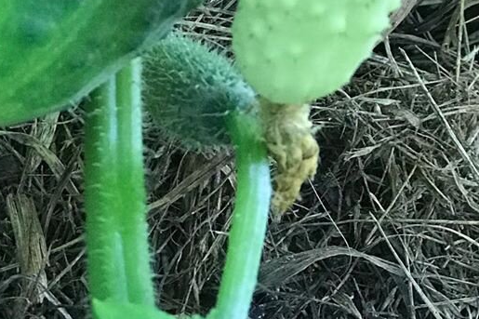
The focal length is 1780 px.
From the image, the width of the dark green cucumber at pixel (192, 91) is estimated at 0.8 inches.
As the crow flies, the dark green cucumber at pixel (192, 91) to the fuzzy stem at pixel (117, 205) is 1.1 inches.
